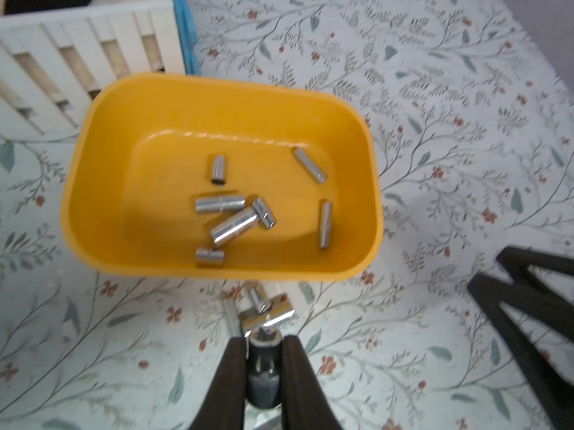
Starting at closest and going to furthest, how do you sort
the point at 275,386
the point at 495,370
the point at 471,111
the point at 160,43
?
the point at 275,386
the point at 160,43
the point at 495,370
the point at 471,111

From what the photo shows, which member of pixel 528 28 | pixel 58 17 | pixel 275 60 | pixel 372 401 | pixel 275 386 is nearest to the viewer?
pixel 275 386

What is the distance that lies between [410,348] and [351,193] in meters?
0.151

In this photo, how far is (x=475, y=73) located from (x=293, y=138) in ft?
1.015

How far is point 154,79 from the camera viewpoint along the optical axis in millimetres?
199

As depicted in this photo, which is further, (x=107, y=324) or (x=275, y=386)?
(x=107, y=324)

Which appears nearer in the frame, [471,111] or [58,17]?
[58,17]

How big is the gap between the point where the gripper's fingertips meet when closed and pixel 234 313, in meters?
0.129

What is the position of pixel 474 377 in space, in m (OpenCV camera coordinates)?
(0.179, 0.146, 0.245)

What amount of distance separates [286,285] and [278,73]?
24.4cm

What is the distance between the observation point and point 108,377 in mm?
189

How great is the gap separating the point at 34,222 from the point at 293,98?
26.5cm

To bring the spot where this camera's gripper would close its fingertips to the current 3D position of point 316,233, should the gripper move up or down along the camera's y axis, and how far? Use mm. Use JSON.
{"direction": "up", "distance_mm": 32}

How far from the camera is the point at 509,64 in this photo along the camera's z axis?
39.1 centimetres

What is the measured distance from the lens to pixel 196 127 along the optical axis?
0.833 ft

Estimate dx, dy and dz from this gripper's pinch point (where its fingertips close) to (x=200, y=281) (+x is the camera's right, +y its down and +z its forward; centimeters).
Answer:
(-7.5, 0.9, 12.6)

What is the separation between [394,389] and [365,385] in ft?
0.089

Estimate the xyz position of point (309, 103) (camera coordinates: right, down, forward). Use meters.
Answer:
(0.021, -0.101, 0.234)

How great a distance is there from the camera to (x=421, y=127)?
12.74 inches

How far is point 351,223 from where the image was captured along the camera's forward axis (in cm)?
24.7

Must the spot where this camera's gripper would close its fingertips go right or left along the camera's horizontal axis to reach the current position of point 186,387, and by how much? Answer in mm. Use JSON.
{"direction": "left", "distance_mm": 78}

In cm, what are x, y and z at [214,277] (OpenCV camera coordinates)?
(-5.1, 4.0, 16.6)

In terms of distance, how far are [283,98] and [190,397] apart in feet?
0.848

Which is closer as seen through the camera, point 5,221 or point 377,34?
point 5,221

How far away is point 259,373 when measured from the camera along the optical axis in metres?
0.071

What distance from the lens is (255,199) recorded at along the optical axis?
25.0cm

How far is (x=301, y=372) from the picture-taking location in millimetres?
66
